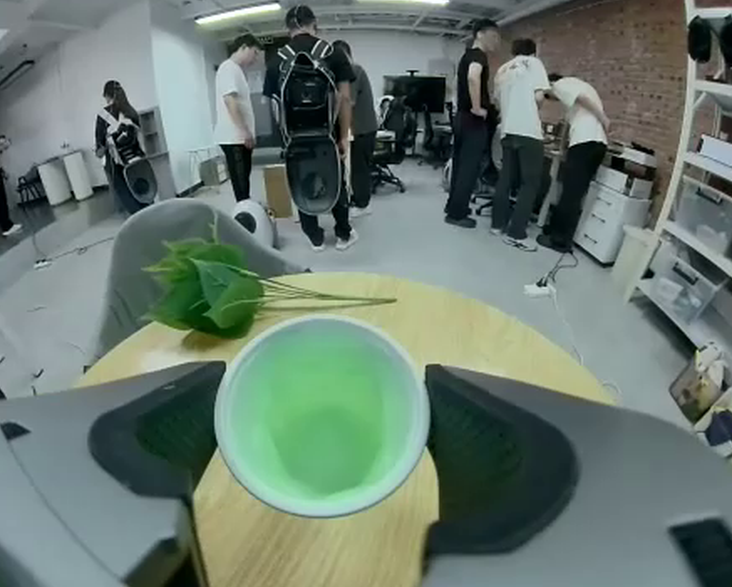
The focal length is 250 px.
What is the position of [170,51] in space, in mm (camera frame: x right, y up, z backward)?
(-2615, 3235, -1794)

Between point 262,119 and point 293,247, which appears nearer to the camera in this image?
point 293,247

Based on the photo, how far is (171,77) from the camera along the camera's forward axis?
2.023 m

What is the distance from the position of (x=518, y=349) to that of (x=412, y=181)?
3695mm

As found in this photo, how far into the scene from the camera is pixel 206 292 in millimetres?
235

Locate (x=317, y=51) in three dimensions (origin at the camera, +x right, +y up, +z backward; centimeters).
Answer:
(-21.6, 128.2, -95.1)

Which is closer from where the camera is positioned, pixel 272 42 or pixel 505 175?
pixel 505 175

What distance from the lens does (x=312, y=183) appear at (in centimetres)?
136.0

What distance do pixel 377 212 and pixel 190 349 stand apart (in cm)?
246.9

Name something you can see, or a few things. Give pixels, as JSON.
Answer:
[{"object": "cup", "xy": [322, 411]}]

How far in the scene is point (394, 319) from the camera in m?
0.323

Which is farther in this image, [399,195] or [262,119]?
[262,119]

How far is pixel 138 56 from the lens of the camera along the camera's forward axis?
4.832 ft

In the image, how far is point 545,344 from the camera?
0.293 meters

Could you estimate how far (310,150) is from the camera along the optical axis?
124.4 centimetres

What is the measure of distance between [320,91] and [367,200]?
1.282m

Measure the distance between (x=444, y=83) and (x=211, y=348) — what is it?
5.894m

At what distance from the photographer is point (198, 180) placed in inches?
126.61
